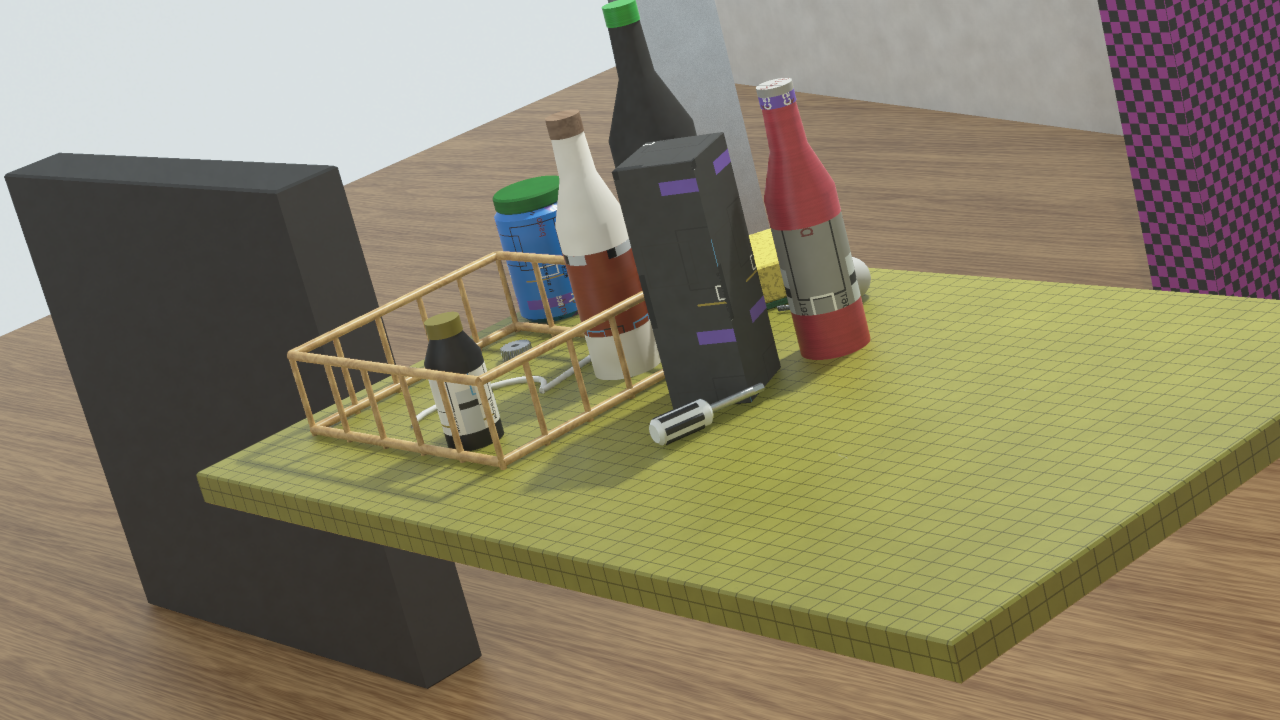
sensor-to-jar at column 534, row 235 distance	237 centimeters
viewer distance to the bottle at column 462, row 398	211 centimeters
depth of the spot at pixel column 551, row 181	240 centimeters
